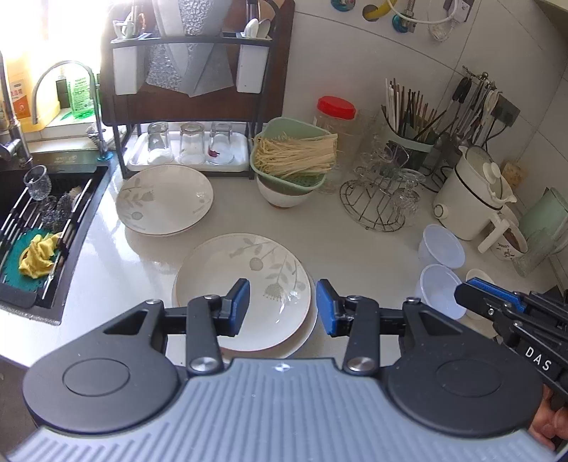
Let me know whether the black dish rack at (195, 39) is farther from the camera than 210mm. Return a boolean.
True
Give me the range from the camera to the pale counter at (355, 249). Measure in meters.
0.494m.
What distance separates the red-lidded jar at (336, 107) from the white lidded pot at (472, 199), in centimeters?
39.0cm.
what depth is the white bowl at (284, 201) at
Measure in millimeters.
478mm.
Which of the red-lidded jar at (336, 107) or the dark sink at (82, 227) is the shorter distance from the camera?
The dark sink.
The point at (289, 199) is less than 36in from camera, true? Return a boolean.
True
